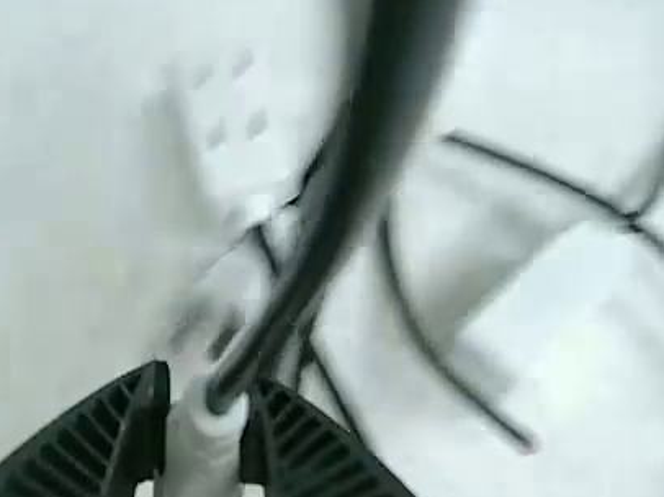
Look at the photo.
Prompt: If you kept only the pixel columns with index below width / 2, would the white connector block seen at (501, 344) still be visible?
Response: no

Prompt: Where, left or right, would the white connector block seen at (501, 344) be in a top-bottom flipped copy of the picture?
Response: right

